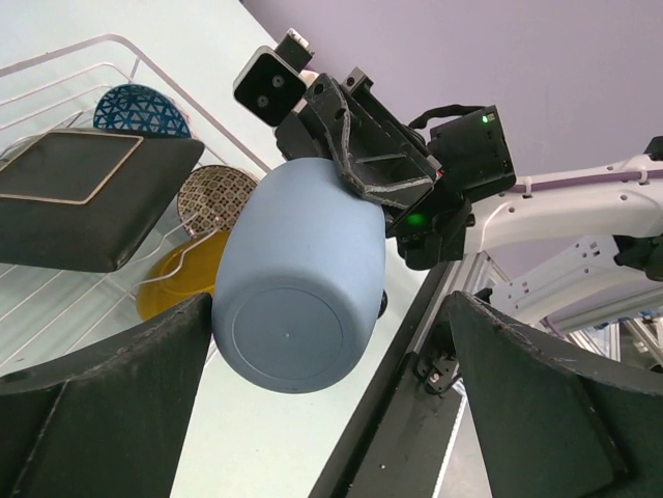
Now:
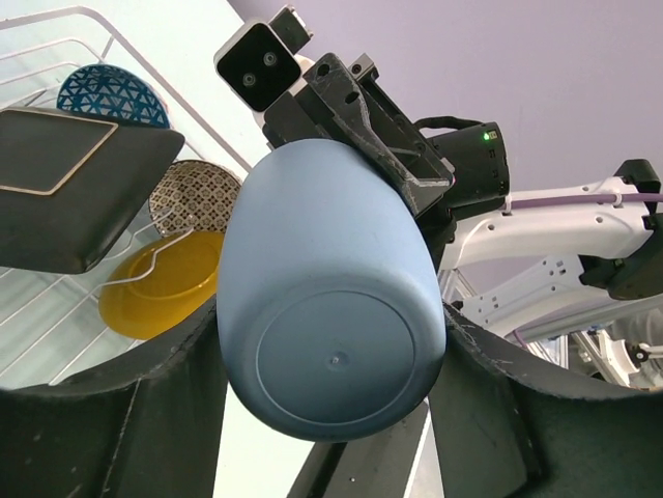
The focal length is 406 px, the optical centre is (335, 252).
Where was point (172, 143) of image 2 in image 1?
[191, 152]
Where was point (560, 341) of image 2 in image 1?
[610, 330]
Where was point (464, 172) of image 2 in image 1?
[465, 156]
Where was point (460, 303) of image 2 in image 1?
[489, 290]
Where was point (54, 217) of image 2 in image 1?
[88, 223]
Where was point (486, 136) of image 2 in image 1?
[484, 119]
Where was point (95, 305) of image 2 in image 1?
[133, 302]
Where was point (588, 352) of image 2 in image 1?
[644, 341]
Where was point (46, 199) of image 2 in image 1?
[81, 208]
